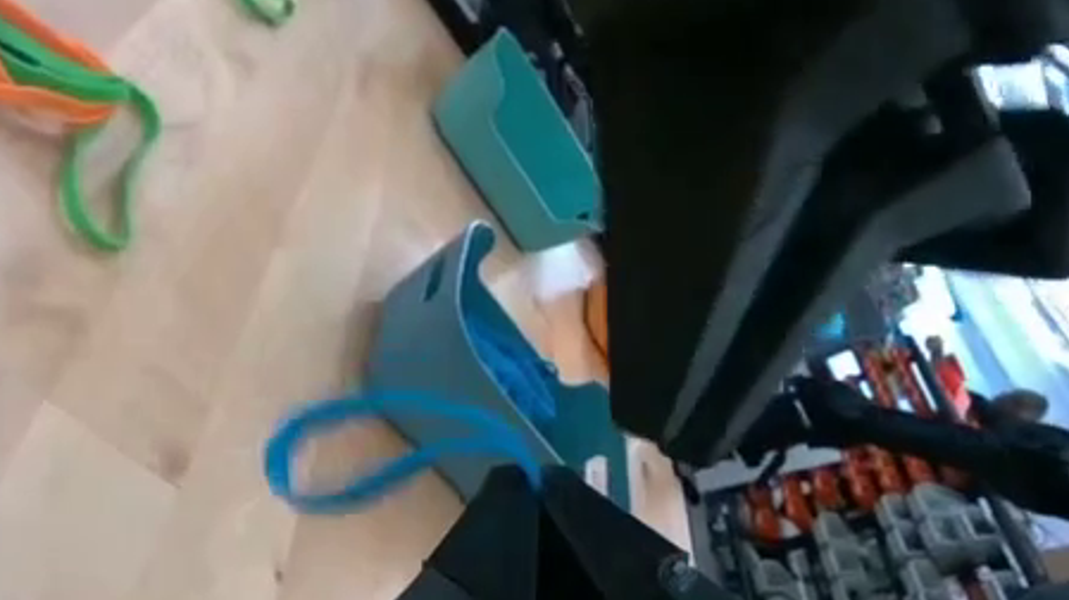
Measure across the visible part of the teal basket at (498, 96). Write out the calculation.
Actual size ≈ 14.3 cm
Edges: (464, 65), (575, 237)
Apparent size = √((575 − 464)² + (237 − 65)²) = 205 px
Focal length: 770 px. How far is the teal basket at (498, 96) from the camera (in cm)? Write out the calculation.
Depth = focal length × actual size / apparent size = 770 × 14.3 / 205 = 53.7 cm
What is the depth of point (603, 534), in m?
0.082
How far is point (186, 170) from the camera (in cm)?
29.7
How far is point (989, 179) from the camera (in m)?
0.139
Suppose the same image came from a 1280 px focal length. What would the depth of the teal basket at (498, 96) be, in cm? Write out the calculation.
Depth = focal length × actual size / apparent size = 1280 × 14.3 / 205 = 89.3 cm
